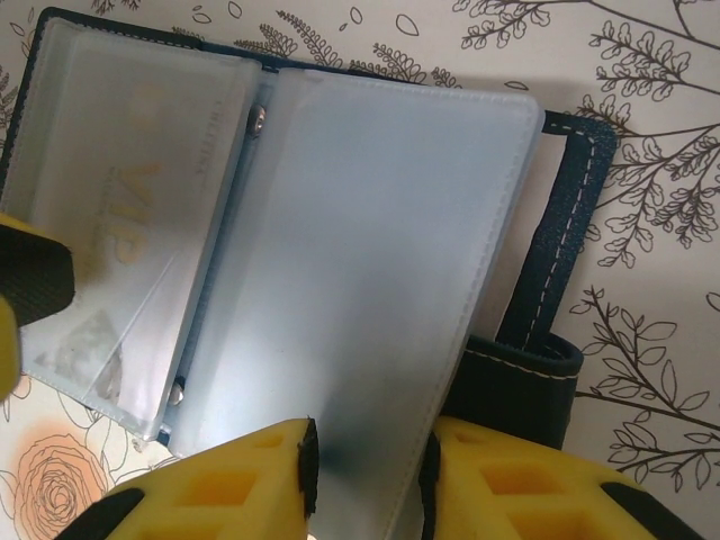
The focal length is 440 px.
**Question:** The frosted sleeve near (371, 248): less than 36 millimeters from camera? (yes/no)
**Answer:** no

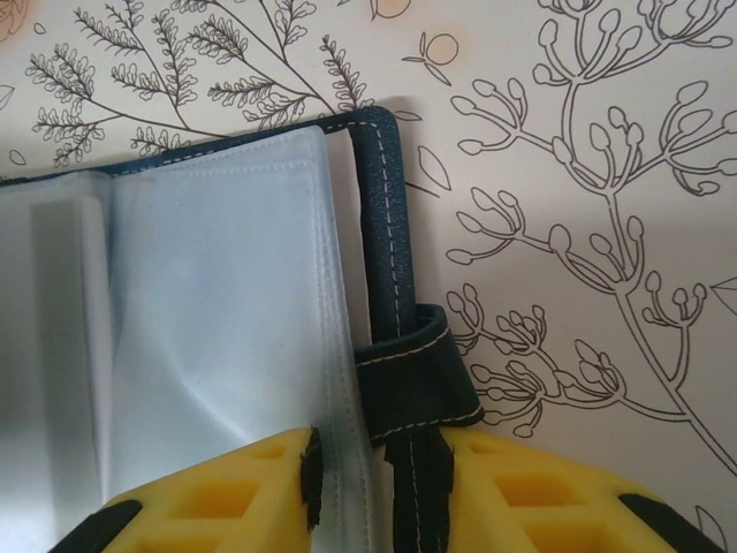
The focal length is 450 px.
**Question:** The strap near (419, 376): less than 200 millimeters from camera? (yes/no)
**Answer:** yes

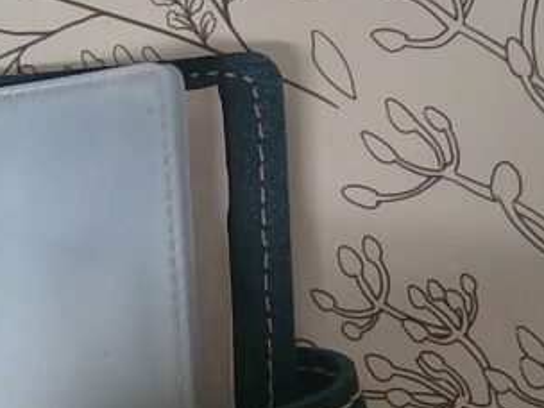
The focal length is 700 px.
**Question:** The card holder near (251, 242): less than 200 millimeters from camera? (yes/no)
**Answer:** yes

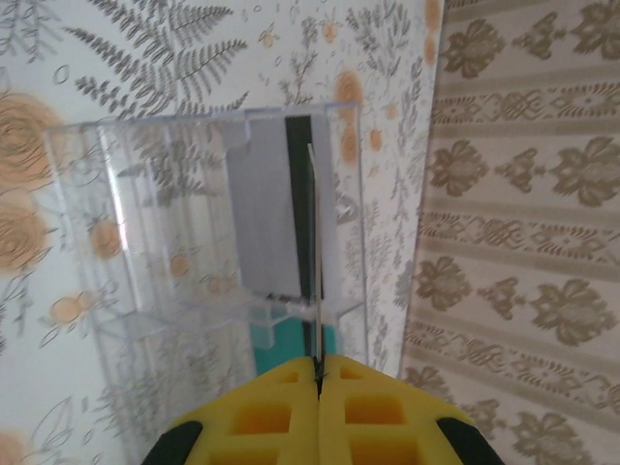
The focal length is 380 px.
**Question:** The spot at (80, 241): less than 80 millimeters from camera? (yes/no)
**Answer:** no

